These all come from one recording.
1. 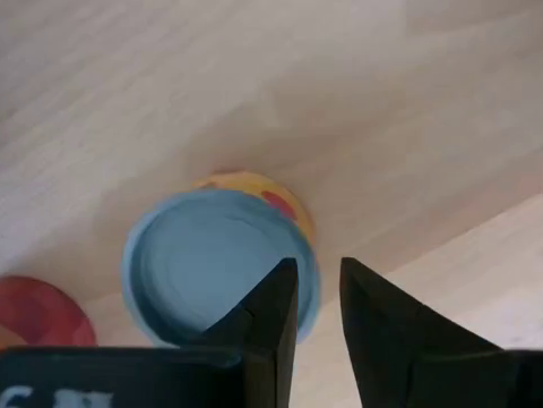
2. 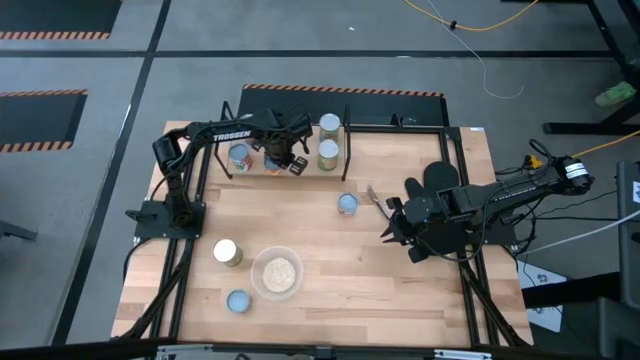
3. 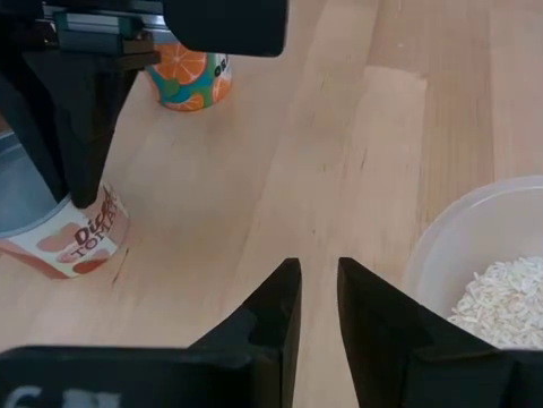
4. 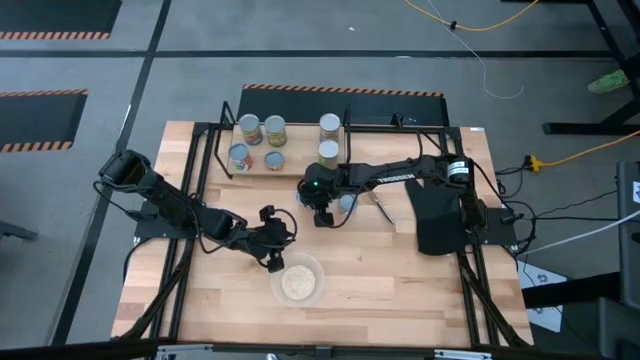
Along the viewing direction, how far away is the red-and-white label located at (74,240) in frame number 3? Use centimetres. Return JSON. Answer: {"value_cm": 18.7}
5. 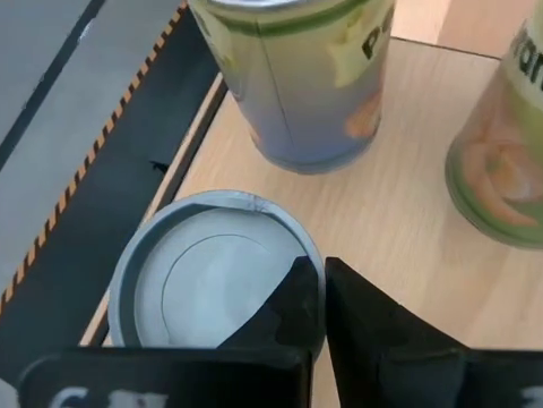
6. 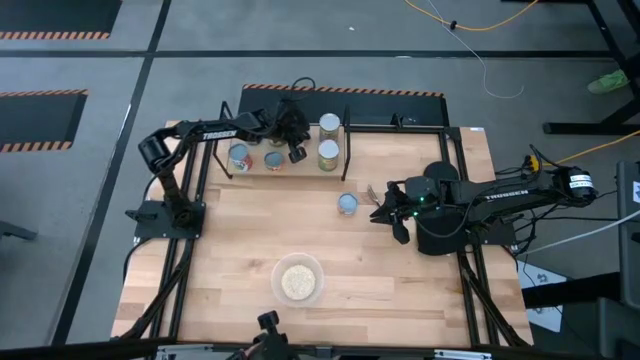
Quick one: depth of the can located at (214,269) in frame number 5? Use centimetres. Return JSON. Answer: {"value_cm": 11.9}
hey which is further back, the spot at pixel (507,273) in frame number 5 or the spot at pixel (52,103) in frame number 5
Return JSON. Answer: {"value": "spot at pixel (52,103) in frame number 5"}
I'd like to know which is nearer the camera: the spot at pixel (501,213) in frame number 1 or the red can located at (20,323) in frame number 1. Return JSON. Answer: {"value": "red can located at (20,323) in frame number 1"}
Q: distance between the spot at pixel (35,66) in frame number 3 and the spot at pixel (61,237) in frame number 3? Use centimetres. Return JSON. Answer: {"value_cm": 8.0}
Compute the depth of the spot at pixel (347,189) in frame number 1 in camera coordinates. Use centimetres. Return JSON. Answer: {"value_cm": 13.9}
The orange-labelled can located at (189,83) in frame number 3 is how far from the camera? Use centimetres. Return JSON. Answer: {"value_cm": 25.2}
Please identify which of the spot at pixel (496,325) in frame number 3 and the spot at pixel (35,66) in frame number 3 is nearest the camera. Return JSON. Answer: {"value": "spot at pixel (35,66) in frame number 3"}
